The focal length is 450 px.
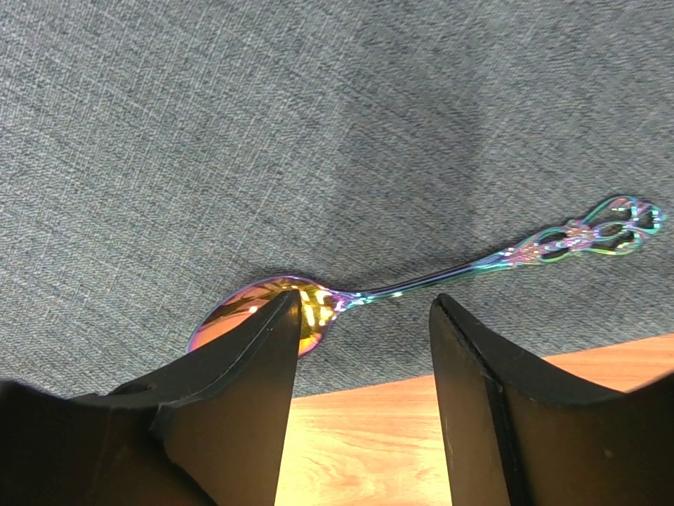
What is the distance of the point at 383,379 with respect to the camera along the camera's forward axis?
17.9 cm

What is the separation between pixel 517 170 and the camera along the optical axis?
14.3 centimetres

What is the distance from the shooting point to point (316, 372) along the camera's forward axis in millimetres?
181

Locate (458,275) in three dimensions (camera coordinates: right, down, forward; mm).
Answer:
(43, 8, 157)

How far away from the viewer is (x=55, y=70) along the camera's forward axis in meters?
0.15

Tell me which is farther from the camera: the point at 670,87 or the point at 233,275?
the point at 233,275

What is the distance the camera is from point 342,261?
0.525 ft

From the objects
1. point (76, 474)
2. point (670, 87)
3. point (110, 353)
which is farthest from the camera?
point (110, 353)

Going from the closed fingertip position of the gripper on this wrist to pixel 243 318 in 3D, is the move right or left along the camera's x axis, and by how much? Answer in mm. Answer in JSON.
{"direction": "left", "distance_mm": 43}

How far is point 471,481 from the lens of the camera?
0.09 metres

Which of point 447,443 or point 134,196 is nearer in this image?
point 447,443

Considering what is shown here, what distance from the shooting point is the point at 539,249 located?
0.495ft

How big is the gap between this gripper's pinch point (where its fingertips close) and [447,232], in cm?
3.8

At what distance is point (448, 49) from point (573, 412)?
118 mm

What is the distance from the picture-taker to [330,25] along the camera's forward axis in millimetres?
134

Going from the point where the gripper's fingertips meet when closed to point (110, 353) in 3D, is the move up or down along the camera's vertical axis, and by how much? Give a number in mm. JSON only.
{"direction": "down", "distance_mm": 24}

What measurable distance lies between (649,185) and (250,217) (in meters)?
0.13

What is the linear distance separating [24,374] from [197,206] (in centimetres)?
11.4

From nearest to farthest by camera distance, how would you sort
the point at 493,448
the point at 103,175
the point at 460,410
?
the point at 493,448 → the point at 460,410 → the point at 103,175

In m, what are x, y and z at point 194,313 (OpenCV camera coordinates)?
(-0.053, 0.023, 0.174)

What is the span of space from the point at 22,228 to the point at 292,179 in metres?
0.10

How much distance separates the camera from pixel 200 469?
66 mm

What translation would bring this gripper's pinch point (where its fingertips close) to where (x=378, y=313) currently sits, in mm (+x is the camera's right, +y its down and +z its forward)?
(6, 5, 17)

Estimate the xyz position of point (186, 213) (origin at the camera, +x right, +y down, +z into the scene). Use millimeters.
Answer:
(-52, -14, 160)

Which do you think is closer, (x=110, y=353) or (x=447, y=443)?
(x=447, y=443)

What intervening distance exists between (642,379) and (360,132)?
14.3cm

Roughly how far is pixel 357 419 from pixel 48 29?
0.575 feet
